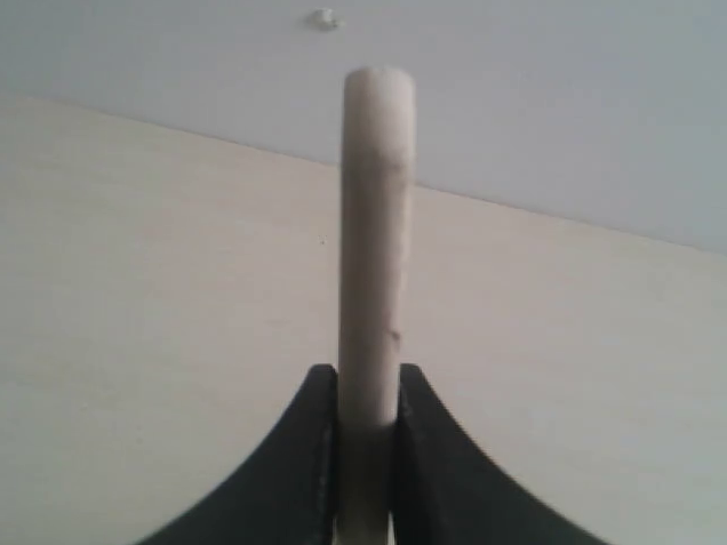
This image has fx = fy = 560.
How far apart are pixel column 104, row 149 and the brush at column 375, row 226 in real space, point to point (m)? 0.450 meters.
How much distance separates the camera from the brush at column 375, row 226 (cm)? 7.9 centimeters.
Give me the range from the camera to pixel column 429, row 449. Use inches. 3.3 inches.
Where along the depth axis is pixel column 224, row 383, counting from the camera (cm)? 31.9 centimeters.
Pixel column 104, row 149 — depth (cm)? 46.3 centimeters.
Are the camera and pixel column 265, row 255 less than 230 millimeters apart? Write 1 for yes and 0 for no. 0
